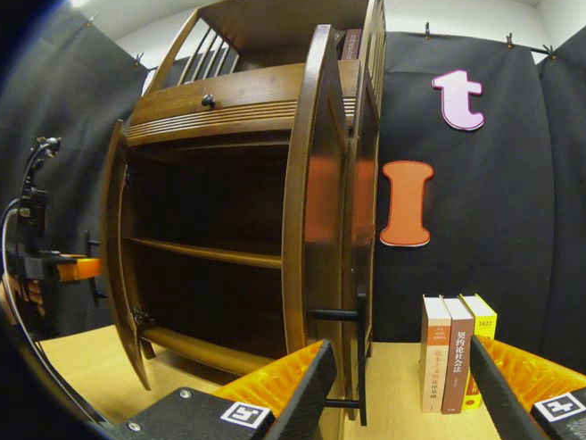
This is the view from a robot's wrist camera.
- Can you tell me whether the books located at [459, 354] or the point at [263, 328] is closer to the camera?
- the books located at [459, 354]
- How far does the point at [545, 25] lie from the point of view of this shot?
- 0.91 m
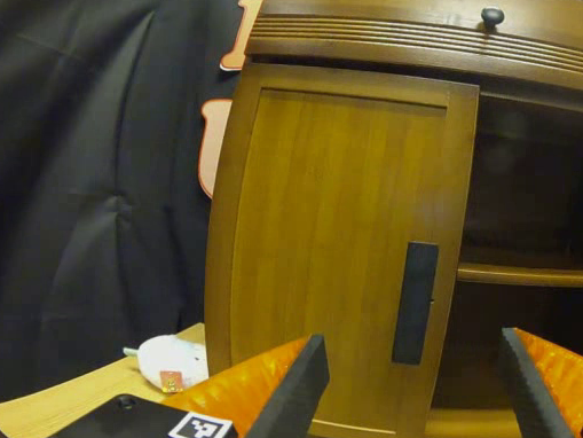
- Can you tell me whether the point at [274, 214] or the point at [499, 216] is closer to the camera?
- the point at [274, 214]
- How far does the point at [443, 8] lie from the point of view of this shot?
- 0.32 m
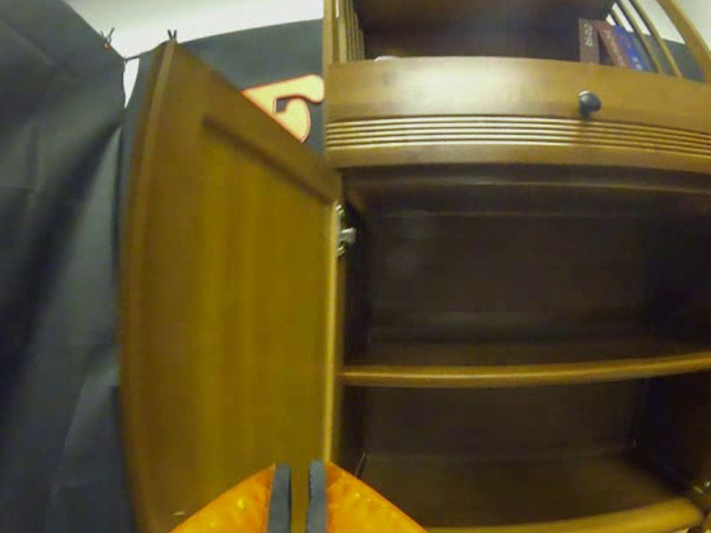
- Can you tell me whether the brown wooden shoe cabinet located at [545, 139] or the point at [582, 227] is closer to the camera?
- the brown wooden shoe cabinet located at [545, 139]
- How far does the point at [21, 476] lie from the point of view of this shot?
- 0.55 m
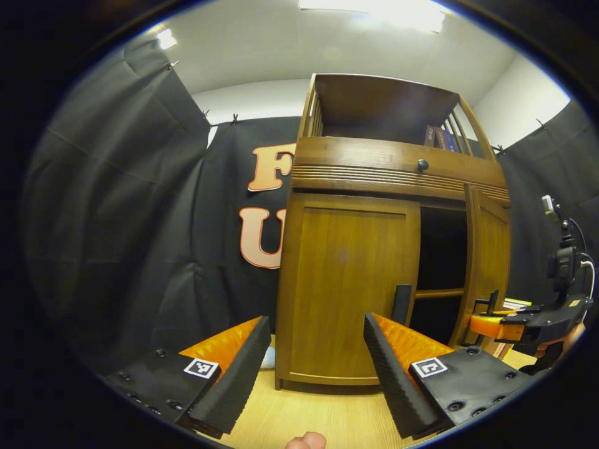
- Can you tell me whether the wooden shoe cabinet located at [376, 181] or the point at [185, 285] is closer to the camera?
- the wooden shoe cabinet located at [376, 181]
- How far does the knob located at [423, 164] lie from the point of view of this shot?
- 0.34 m
